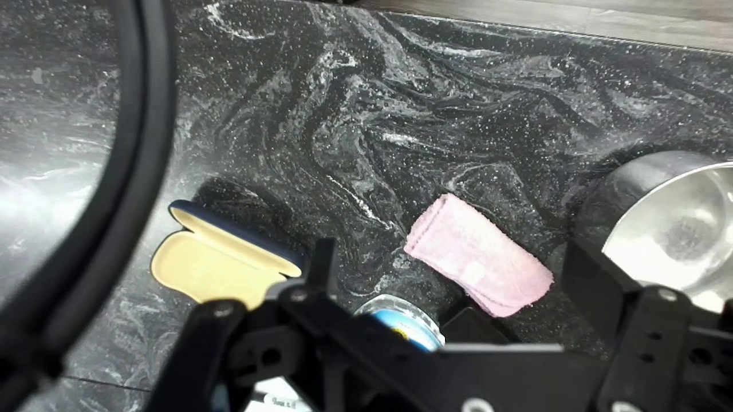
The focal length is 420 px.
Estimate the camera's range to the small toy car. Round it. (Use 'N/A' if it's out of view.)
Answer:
N/A
The pink cloth — depth? A rough figure will do. (Use 'N/A' if it's out of view.)
Answer:
437 mm
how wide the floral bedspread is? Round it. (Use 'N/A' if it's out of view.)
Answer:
N/A
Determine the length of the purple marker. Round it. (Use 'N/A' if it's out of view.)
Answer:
N/A
